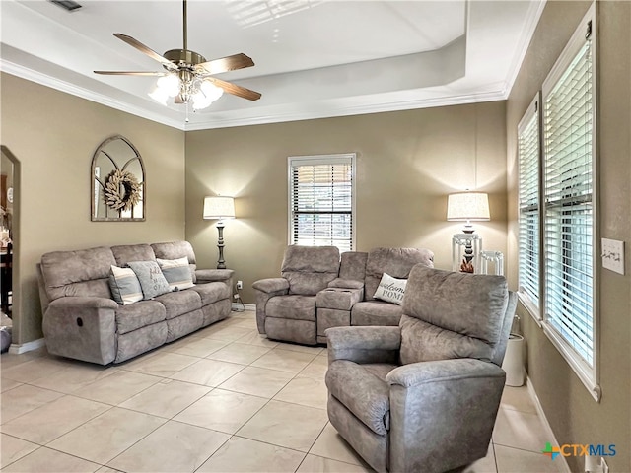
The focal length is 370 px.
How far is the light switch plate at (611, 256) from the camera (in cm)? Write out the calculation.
Edge pixels: (612, 239), (613, 272)
Actual span ≈ 11.9 cm
Span in the image = √((613 − 612)² + (272 − 239)²) = 33 px
Depth = focal length × actual span / span in the image = 370 × 11.9 / 33 = 133.4 cm
